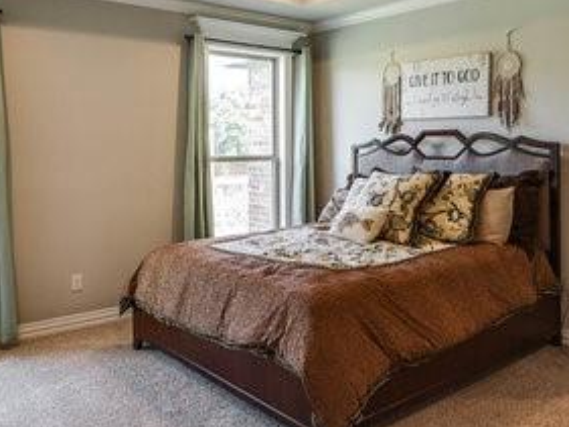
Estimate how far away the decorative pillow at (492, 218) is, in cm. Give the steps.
Edge pixels: (499, 188), (492, 243)
Actual span ~ 36.6 cm
Span in the image = sqrt((499 - 492)**2 + (243 - 188)**2) = 55 px
Focal length ~ 580 px
Distance = focal length * actual span / span in the image = 580 * 36.6 / 55 = 386.0 cm
